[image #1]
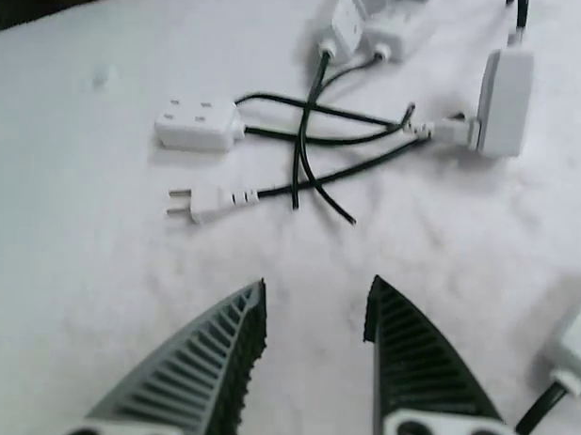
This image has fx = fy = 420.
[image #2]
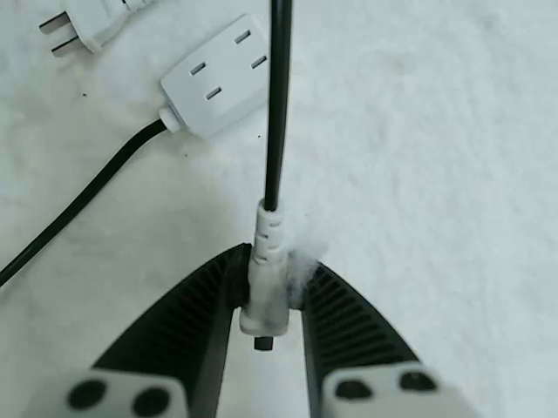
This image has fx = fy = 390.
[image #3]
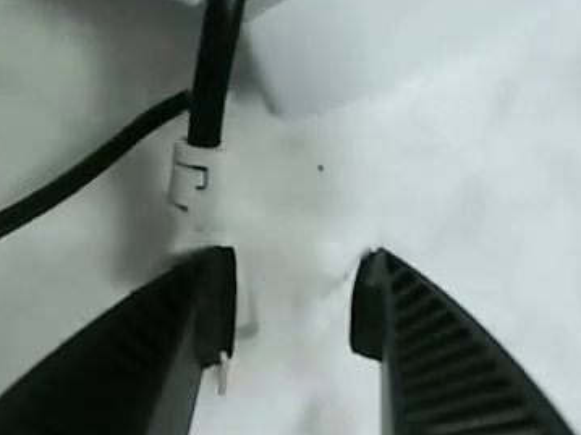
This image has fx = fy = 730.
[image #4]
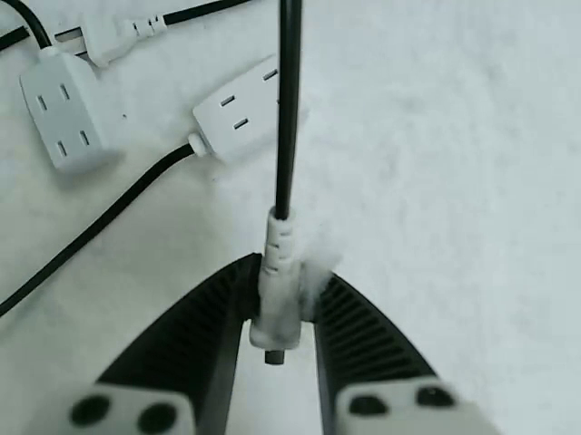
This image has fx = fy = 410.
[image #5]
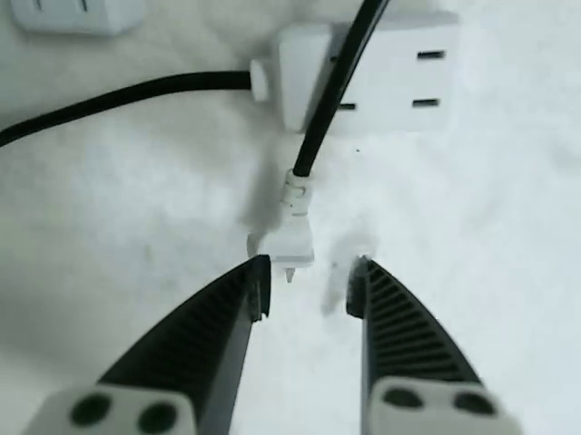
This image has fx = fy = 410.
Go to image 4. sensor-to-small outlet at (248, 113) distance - 17.8 centimeters
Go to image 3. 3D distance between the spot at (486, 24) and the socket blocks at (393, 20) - 1.6 centimeters
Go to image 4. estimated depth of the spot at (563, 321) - 18.3 centimeters
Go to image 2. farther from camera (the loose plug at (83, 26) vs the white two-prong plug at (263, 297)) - the loose plug
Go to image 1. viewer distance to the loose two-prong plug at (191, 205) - 23.7 centimeters
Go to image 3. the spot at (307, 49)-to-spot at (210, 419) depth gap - 3.7 centimeters
